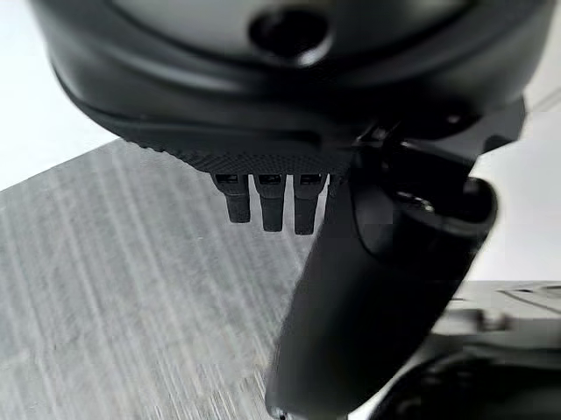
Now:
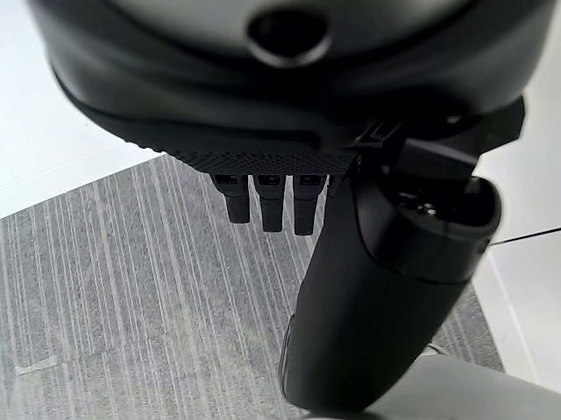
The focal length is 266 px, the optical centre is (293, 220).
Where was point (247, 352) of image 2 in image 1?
[228, 313]
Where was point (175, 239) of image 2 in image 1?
[145, 217]
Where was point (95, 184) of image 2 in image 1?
[50, 171]
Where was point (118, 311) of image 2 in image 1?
[91, 295]
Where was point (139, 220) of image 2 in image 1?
[103, 203]
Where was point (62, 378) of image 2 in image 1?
[35, 372]
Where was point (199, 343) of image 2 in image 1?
[179, 312]
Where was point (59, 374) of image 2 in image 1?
[30, 368]
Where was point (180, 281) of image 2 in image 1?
[153, 257]
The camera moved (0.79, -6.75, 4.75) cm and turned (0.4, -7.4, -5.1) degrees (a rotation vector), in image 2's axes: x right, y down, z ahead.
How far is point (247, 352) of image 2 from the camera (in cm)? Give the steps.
In image 1: (228, 313)
Lens distortion: small
Corrected for the turn = (228, 313) rotated by (-0.4, 7.4, 5.1) degrees = (255, 308)
Parallax in y = 308 − 352 = -44 px
Pixels from centre = 308 − 220 = 88 px
Depth = (focal length × move down − pixels from centre × move ahead) / parallax = (266 × (-6.75) − 88 × 4.75) / (-44) = (-1795.5 − 418) / (-44) = -2213.5 / (-44) = 50.3 cm
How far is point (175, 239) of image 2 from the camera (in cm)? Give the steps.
In image 1: (145, 217)
Lens distortion: small
Corrected for the turn = (145, 217) rotated by (-0.4, 7.4, 5.1) degrees = (188, 208)
Parallax in y = 208 − 239 = -31 px
Pixels from centre = 208 − 220 = -12 px
Depth = (focal length × move down − pixels from centre × move ahead) / parallax = (266 × (-6.75) − (-12) × 4.75) / (-31) = (-1795.5 − (-57)) / (-31) = -1738.5 / (-31) = 56.1 cm
